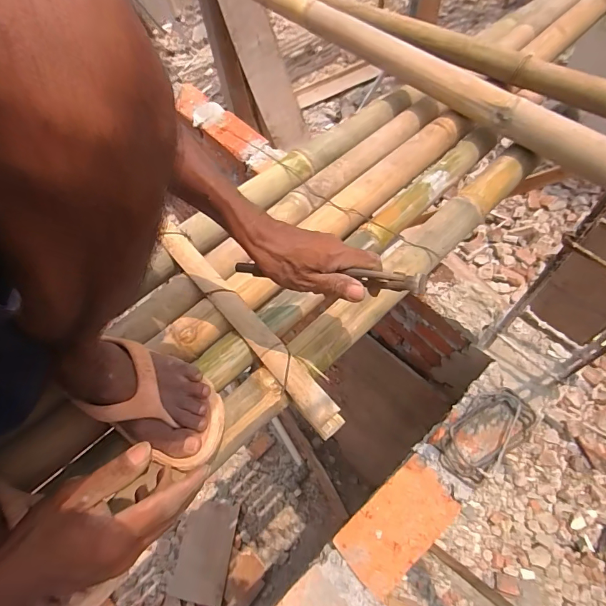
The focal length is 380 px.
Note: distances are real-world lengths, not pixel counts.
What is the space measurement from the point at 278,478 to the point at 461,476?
1.908 m

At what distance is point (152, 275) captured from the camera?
24.23 inches

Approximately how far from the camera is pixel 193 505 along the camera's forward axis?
2.171m

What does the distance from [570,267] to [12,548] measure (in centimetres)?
185.2

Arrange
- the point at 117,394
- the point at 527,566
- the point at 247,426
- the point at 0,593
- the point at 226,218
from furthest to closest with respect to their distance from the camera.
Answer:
the point at 527,566, the point at 247,426, the point at 117,394, the point at 226,218, the point at 0,593

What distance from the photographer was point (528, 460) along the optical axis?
2.178 metres

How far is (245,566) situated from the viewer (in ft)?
6.548

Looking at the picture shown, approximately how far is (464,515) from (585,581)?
61.0 cm

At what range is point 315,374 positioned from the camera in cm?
50.6

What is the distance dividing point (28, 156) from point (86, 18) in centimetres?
5.5

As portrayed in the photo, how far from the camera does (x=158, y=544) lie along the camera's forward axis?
207.8cm

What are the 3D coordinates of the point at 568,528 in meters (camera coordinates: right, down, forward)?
(1.396, 1.189, 2.018)

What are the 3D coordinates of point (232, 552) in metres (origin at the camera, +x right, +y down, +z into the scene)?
(-0.373, 1.325, 2.035)

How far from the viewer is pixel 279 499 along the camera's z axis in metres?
2.138

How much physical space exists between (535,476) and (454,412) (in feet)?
6.884

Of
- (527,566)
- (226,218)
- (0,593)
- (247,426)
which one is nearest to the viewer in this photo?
(0,593)

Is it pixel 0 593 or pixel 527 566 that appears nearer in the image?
pixel 0 593

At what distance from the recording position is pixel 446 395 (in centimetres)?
75.1

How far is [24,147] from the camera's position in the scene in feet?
0.471

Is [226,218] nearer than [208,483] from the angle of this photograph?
Yes

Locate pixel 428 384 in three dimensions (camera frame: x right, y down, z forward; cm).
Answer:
(25.6, 16.7, 78.4)

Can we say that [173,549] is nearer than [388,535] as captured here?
No

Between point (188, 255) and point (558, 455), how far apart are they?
245.0 cm
